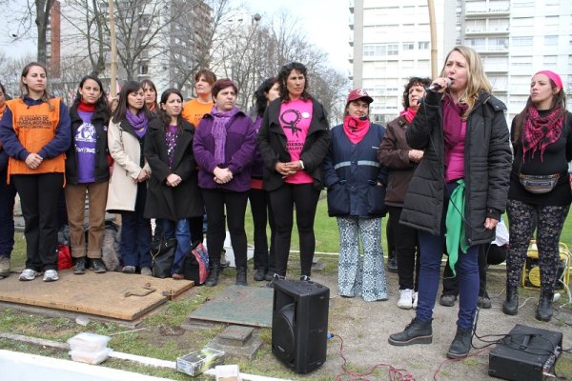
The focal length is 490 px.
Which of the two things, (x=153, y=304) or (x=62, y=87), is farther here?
(x=62, y=87)

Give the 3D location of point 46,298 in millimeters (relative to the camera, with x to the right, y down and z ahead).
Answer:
(-2173, 981, 4414)

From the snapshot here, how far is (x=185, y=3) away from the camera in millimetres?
21188

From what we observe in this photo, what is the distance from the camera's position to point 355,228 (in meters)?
4.80

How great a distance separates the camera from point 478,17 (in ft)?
228

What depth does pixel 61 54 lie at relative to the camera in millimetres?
36531

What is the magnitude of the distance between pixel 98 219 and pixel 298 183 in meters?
2.34

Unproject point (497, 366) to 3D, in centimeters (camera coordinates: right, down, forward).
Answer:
(135, 112, 311)

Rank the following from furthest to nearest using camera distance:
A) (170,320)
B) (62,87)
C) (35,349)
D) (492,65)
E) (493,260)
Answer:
(492,65)
(62,87)
(493,260)
(170,320)
(35,349)

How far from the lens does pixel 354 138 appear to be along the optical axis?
15.7 feet

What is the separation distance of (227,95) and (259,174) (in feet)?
3.01

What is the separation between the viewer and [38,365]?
3.03 meters

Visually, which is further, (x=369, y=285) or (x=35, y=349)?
(x=369, y=285)

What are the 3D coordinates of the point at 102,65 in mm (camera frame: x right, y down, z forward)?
(-6270, -4283, 16641)

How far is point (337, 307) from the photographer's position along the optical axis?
451 centimetres

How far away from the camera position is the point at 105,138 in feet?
17.6

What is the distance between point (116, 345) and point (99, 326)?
453mm

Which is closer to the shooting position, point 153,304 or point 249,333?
point 249,333

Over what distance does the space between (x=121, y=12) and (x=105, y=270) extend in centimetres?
1807

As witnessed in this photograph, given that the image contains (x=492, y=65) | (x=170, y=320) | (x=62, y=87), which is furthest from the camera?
(x=492, y=65)

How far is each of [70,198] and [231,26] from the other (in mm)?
21479

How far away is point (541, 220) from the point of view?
4375 mm

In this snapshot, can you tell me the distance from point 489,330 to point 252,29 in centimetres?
2258
